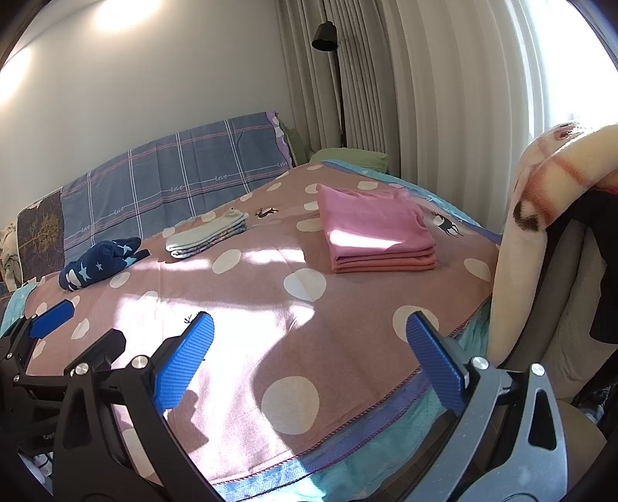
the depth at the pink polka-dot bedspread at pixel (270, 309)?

Roughly 0.329 m.

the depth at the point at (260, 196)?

Roughly 0.918 m.

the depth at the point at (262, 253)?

Roughly 0.446 m.

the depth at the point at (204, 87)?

Roughly 1.167 m.

